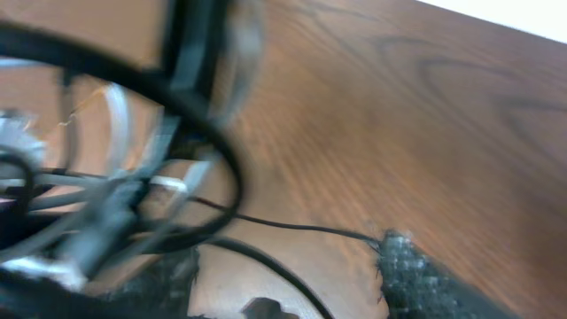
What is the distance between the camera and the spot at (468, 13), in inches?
15.7 inches.
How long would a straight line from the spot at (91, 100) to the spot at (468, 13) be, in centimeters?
86.8 centimeters.
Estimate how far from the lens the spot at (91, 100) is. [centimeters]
77.9 centimeters.
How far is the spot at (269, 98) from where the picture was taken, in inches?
18.8 inches.
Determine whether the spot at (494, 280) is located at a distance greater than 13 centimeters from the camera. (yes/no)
Yes.
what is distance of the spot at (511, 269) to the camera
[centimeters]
23.7 centimeters.
